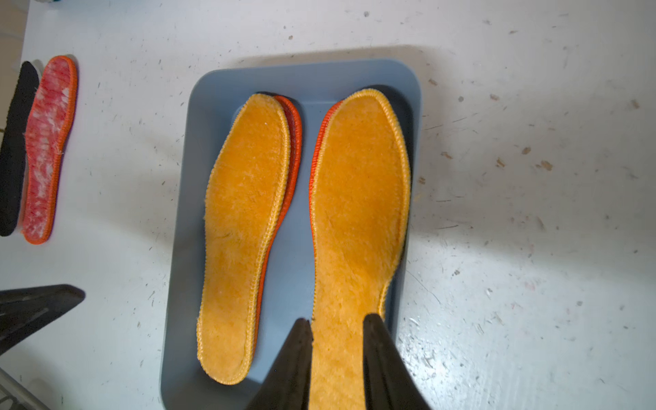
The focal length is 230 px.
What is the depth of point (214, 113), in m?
0.212
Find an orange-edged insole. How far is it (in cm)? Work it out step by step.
Location: (360, 167)
Edges: (314, 249), (402, 249)
Apparent size = 402 − 314 = 88 px
True size ≈ 6.2 cm
Distance = focal length × true size ÷ apparent size = 230 × 6.2 ÷ 88 = 16.2 cm
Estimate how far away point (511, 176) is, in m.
0.159
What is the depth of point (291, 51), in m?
0.213
